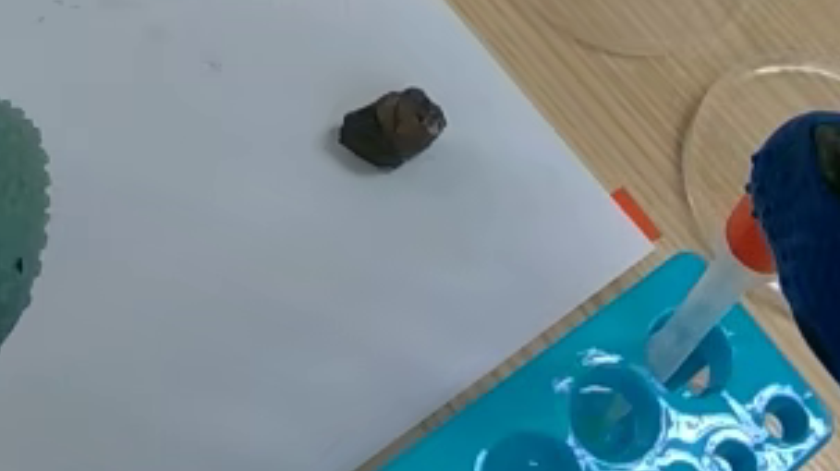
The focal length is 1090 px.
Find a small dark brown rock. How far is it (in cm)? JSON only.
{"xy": [397, 126], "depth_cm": 30.5}
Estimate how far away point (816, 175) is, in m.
0.112
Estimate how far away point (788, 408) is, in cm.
23.4
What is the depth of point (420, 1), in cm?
35.2
